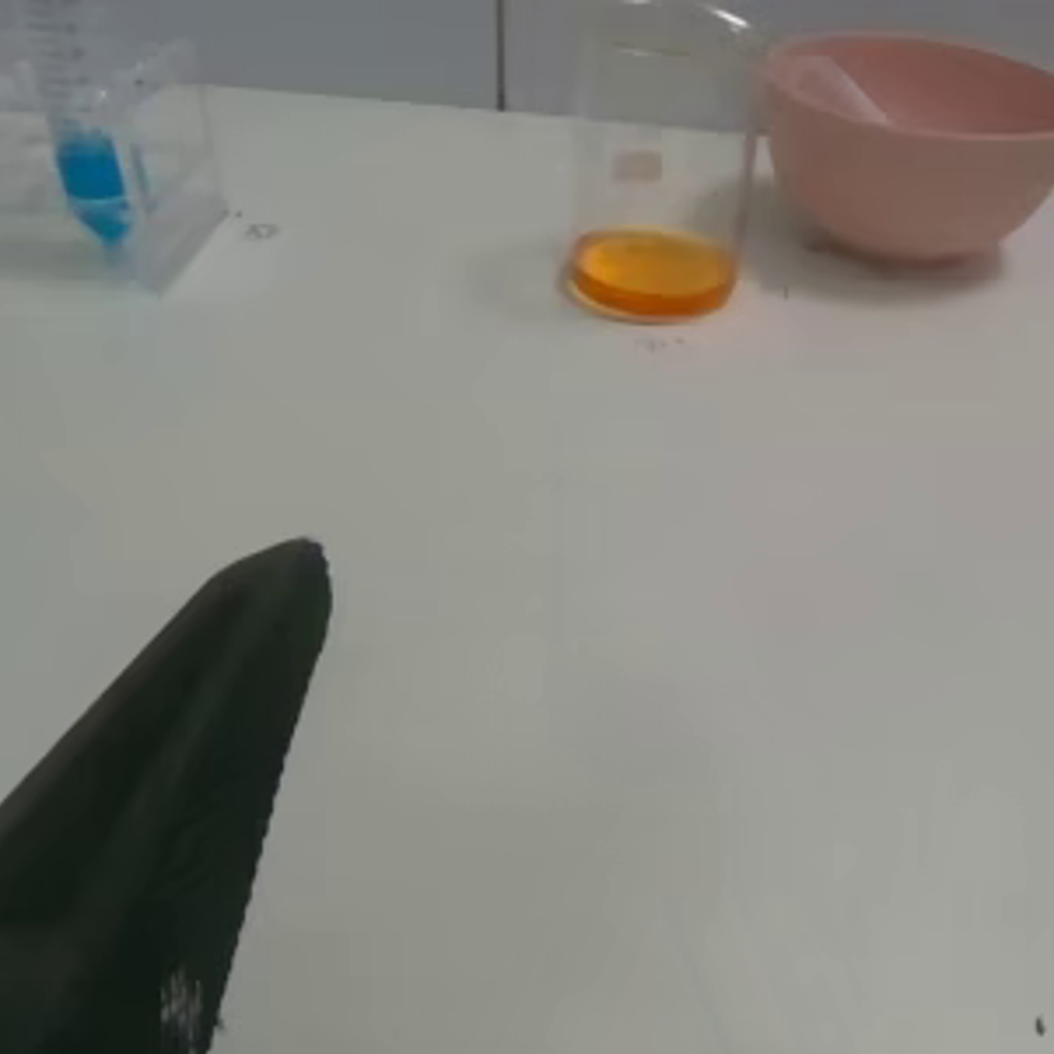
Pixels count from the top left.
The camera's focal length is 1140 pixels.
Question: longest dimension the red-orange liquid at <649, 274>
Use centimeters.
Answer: 7.0 centimeters.

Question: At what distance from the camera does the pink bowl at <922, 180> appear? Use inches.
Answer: 18.5 inches.

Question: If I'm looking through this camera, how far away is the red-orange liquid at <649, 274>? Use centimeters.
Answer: 47.5 centimeters.

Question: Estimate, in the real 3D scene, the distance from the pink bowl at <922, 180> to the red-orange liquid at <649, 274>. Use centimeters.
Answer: 11.9 centimeters.

